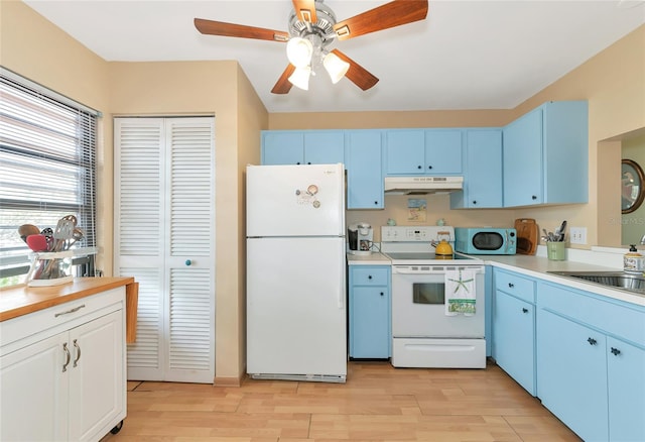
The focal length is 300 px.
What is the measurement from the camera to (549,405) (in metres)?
1.85

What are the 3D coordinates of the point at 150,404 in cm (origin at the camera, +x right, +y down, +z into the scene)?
(-119, 127, 207)

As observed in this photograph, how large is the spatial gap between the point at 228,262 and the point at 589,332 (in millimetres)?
2237

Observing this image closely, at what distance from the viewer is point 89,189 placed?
2.20 m

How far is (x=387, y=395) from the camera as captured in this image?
7.12 ft

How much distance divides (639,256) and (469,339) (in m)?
1.27

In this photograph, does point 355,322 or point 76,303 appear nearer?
point 76,303

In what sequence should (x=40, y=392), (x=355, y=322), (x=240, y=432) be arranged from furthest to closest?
(x=355, y=322), (x=240, y=432), (x=40, y=392)

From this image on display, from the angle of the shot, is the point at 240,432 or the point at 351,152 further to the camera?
the point at 351,152

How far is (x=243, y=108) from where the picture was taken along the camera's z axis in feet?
8.04

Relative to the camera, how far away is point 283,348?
2328mm

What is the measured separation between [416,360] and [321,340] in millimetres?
861

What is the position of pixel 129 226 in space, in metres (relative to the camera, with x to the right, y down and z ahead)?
(-1.49, 0.04, 2.32)

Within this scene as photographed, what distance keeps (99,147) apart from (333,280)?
79.8 inches

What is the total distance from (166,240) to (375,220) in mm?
2059

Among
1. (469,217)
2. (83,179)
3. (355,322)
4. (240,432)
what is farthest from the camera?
(469,217)

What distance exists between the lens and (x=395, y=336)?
257cm

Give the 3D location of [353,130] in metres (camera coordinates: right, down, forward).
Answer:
(0.31, -0.90, 3.00)

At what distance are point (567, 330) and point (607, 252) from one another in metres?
0.84

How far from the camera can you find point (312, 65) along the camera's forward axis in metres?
1.58

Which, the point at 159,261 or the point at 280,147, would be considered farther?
the point at 280,147

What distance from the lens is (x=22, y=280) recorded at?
5.57 feet

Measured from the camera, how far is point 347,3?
5.49 ft
